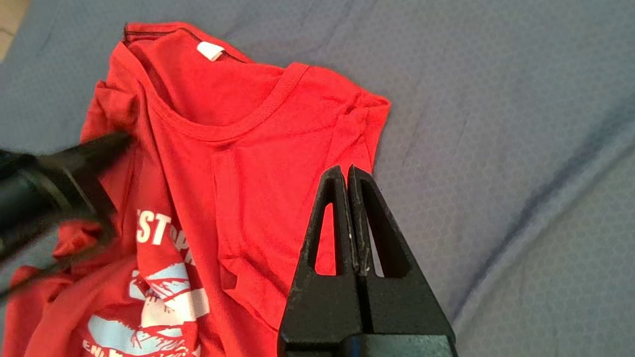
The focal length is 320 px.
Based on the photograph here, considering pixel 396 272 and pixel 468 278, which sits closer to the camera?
pixel 396 272

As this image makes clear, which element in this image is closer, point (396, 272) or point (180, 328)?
point (396, 272)

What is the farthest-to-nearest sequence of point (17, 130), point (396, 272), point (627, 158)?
point (17, 130)
point (627, 158)
point (396, 272)

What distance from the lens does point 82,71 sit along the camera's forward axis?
0.347m

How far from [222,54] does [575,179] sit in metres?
0.313

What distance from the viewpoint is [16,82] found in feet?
1.201

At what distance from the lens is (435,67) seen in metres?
0.262

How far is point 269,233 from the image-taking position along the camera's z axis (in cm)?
26.4

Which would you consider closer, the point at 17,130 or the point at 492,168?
the point at 492,168

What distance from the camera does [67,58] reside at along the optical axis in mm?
356

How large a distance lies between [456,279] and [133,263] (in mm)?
272

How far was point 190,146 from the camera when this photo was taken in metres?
0.288

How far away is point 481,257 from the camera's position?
0.234m

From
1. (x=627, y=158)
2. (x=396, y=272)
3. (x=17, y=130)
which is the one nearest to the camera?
(x=396, y=272)

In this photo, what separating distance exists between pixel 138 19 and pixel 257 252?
29.0 centimetres

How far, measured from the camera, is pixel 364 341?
0.065 metres

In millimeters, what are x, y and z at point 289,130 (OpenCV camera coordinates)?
(-25, -41, 274)

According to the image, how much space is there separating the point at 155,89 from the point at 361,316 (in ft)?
0.968

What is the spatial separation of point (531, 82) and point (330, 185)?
0.734ft

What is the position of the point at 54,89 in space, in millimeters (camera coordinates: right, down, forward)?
(-297, -100, 352)

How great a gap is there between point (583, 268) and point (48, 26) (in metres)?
0.584

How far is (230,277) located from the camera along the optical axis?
0.262m

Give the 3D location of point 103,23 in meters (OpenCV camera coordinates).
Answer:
(-0.243, -0.175, 0.354)
